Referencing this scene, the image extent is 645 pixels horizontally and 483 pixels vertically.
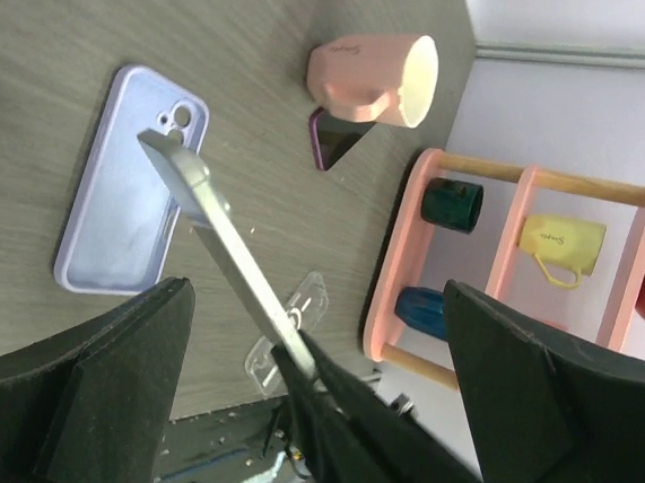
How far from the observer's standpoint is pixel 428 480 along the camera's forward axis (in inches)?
8.09

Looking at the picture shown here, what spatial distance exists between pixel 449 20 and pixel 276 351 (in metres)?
0.704

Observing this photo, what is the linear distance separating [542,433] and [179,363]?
98 mm

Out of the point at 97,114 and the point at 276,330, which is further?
the point at 97,114

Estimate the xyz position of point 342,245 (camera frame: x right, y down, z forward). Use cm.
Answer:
(2.8, 0.5, 61.5)

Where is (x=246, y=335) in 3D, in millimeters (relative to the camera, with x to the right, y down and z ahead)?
(-81, 101, 477)

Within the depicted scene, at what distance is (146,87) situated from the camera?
11.58 inches

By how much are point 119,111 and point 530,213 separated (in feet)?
2.310

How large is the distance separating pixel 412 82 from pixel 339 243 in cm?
25.5

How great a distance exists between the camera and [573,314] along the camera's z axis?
0.743 meters

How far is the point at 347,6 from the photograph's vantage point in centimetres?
47.0

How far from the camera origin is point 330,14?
44.9cm

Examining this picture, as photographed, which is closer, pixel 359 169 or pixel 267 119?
pixel 267 119

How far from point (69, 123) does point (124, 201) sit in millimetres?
62

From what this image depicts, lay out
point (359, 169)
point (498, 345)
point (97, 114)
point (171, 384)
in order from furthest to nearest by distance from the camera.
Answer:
point (359, 169), point (97, 114), point (171, 384), point (498, 345)

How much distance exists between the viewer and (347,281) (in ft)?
2.163

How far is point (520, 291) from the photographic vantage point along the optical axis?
78.3cm

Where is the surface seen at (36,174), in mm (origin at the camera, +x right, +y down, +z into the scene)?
(-164, -39, 253)

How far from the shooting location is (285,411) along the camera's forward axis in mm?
584

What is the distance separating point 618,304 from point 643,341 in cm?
20.5

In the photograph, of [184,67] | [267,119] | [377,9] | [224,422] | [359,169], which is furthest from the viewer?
[359,169]

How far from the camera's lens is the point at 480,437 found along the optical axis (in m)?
0.114

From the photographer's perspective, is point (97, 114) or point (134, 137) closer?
point (97, 114)
